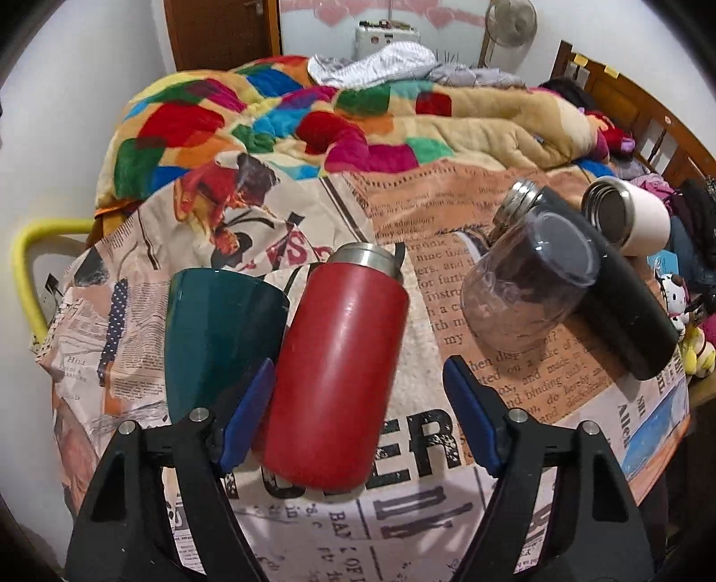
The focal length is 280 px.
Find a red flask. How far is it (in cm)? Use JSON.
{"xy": [321, 425], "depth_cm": 10.4}
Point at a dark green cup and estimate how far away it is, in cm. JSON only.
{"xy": [224, 318], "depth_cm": 11.3}
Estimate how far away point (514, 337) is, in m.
0.152
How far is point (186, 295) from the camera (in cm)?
11.4
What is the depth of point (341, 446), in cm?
10.2
